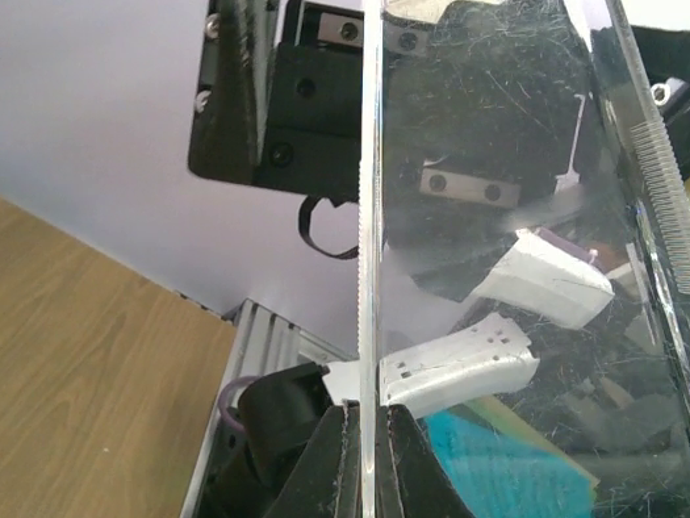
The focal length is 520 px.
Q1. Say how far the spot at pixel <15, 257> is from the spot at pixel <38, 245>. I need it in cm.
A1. 3.5

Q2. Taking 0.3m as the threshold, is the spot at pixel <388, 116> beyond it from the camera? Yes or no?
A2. No.

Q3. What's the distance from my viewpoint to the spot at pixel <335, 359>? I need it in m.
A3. 0.750

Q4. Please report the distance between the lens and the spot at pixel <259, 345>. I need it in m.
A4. 0.674

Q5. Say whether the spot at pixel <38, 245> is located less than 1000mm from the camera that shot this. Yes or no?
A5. Yes.

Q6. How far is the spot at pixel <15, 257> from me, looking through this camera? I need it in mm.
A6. 533

